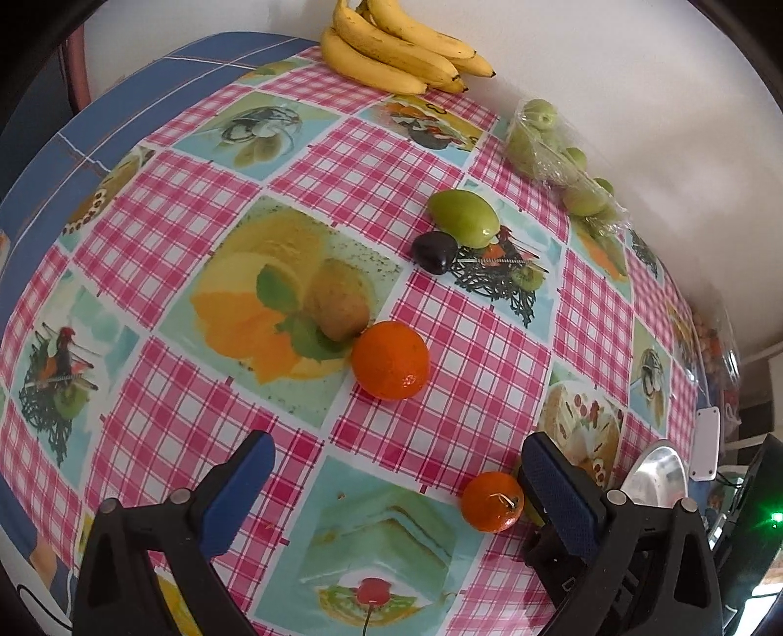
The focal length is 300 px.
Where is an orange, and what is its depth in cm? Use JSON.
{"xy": [390, 356], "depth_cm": 14.2}
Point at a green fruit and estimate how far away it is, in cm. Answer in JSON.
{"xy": [463, 215], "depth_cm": 18.9}
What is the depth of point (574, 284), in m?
0.248
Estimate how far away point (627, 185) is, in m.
0.308
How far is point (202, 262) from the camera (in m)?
0.156
